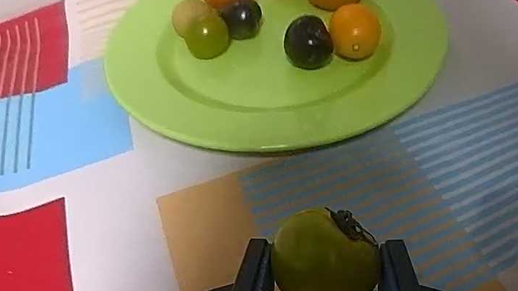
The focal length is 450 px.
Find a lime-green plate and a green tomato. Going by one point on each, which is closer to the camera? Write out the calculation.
Lime-green plate: pixel (243, 100), depth ≈ 24.7 cm
Green tomato: pixel (324, 260), depth ≈ 10.6 cm
Comparison: 10.6 < 24.7
Answer: green tomato
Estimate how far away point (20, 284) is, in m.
0.166
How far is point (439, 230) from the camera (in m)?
0.195
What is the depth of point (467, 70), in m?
0.274
